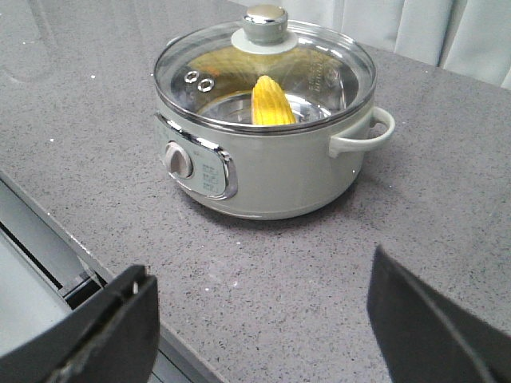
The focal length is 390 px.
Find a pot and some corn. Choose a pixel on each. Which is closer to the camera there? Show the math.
Pot: pixel (249, 171), depth ≈ 36.9 cm
Corn: pixel (270, 105), depth ≈ 44.9 cm
Depths: 36.9 < 44.9
Closer: pot
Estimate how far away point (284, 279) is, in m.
0.393
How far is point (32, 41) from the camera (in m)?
0.791
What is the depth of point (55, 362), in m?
0.068
